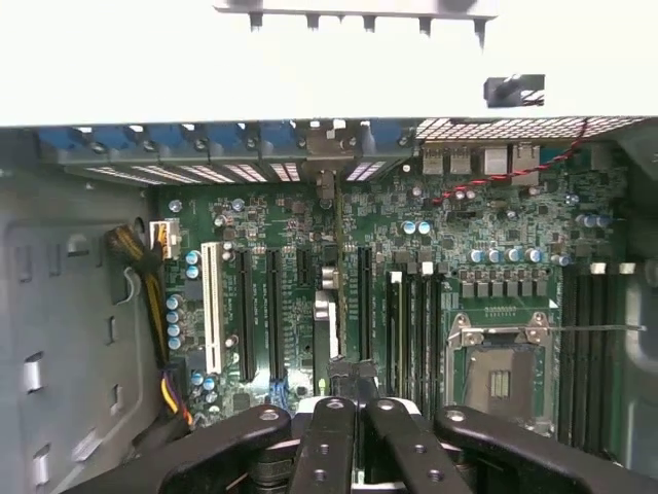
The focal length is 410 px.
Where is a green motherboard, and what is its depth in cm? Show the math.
Location: (444, 292)
Edges: (173, 309), (574, 292)
Apparent size = sqrt((574 - 173)^2 + (309 - 292)^2) = 401 px
True size: about 27.7 cm
Depth = focal length * true size / apparent size = 410 * 27.7 / 401 = 28.3 cm
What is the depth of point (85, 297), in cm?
19.3
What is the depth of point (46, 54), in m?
0.117
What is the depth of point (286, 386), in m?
0.279
